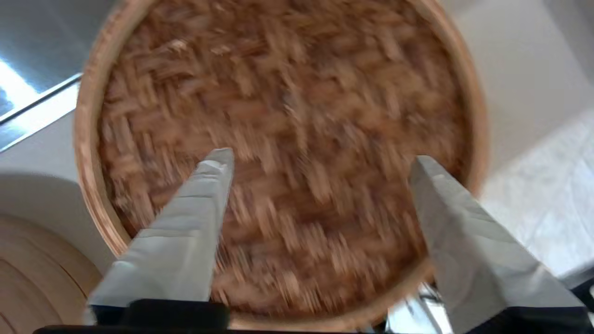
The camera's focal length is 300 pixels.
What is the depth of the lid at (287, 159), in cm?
20.8
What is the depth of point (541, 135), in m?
0.332
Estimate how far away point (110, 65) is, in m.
0.196
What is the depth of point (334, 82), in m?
0.214
